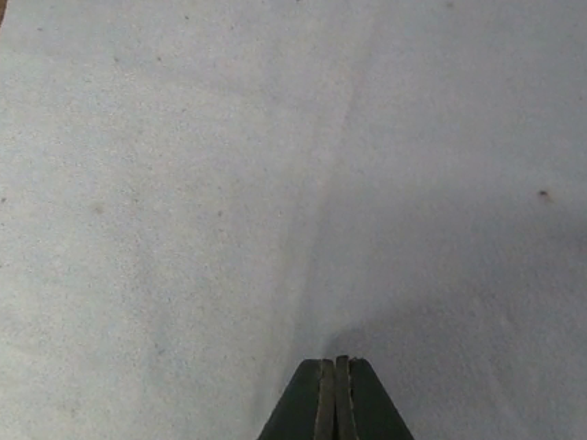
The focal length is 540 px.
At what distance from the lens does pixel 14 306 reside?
4.33 inches

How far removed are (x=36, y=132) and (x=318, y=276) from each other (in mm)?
64

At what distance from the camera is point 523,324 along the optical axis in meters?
0.093

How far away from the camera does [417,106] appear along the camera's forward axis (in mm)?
97

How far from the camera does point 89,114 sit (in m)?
0.108

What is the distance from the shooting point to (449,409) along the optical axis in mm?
96

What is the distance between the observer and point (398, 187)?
98 millimetres

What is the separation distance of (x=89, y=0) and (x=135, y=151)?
0.107 ft

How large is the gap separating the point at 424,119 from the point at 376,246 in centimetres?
2.5

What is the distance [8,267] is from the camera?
11.0 cm

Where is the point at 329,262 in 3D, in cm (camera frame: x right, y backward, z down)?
(0.7, -10.0, 0.8)

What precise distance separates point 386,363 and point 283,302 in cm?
2.2

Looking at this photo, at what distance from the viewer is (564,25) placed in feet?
0.302

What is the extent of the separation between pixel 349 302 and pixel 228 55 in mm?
52

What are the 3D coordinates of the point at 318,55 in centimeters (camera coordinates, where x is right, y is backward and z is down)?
(0.5, -10.0, -3.1)

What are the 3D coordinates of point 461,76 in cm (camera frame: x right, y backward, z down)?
(3.1, -9.6, -2.6)

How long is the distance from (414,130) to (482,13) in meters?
0.025

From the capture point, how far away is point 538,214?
0.093 m
